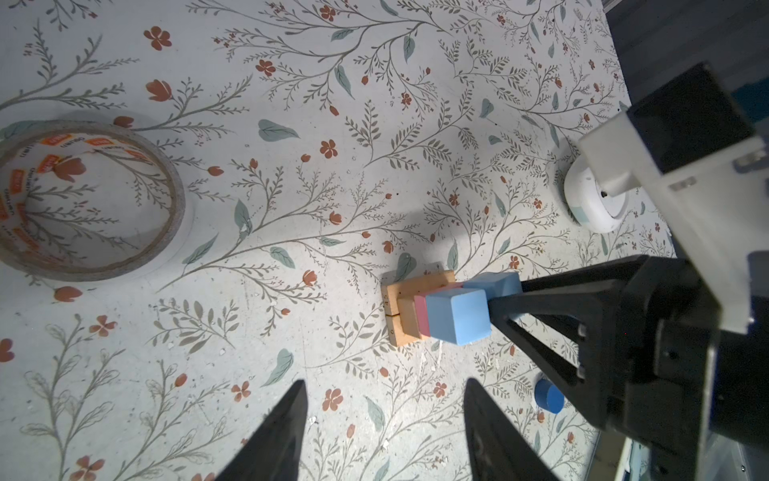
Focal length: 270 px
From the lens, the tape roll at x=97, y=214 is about 6.9 inches away.
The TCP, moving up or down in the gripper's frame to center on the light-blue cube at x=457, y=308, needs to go 1.0 inches down.
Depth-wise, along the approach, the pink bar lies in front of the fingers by 3.9 inches.
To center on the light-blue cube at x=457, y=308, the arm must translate right.
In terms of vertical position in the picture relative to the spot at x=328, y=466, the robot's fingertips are further up.
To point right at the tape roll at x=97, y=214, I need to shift 7.3 inches left and 0.9 inches up.
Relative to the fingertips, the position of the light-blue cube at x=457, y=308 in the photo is higher.
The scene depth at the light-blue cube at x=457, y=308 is 6.8 inches.
